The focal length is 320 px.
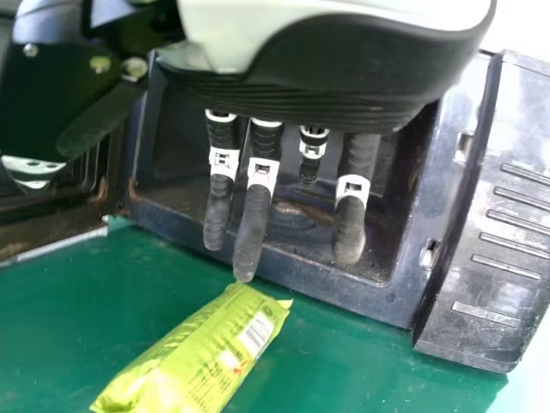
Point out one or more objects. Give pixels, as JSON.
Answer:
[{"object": "packet", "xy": [202, 353]}]

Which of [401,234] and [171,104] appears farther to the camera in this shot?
[171,104]

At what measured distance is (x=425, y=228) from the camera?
9.61 inches

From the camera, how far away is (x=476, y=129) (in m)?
0.217

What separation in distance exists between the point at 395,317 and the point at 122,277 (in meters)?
0.256

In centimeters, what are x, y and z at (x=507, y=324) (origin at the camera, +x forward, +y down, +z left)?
(20.0, 11.2, -17.9)

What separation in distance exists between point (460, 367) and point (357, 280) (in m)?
0.128

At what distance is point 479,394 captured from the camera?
189 mm

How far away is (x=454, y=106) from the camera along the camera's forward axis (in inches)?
8.82

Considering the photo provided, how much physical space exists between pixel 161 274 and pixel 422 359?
0.256 meters

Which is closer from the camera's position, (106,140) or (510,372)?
(510,372)

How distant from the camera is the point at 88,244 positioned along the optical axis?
30.0 centimetres

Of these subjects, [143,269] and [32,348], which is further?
[143,269]

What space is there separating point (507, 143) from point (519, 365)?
0.711ft

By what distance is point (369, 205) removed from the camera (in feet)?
1.733

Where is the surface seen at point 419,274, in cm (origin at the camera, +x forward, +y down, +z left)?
(25.0, 7.5, -11.5)

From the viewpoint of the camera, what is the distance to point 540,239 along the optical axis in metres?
0.191

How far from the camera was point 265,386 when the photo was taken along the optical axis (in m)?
0.187
